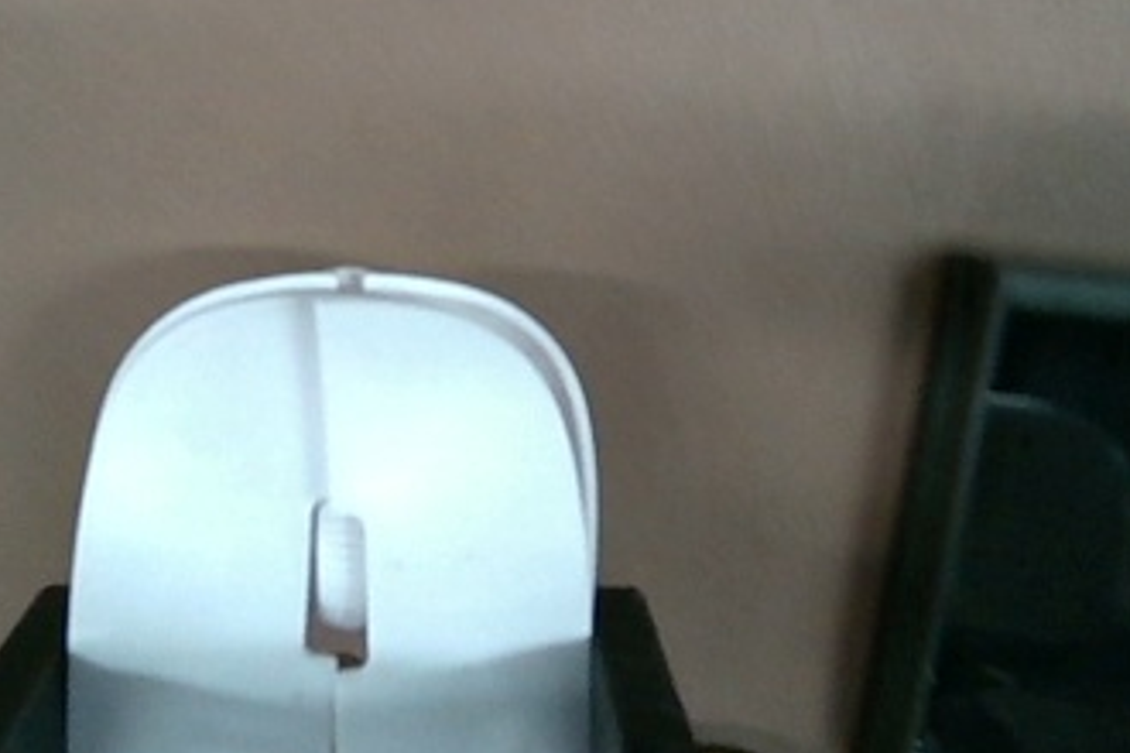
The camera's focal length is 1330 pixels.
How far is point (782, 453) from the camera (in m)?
0.179
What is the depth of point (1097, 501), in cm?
16.8
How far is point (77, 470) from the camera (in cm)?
17.6
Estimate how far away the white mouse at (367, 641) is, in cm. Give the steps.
True size ≈ 5.5 cm
Opposite edges: (69, 638), (586, 644)
Apparent size = sqrt((586 - 69)^2 + (644 - 638)^2) = 517 px
Depth = focal length * true size / apparent size = 1330 * 5.5 / 517 = 14.1 cm
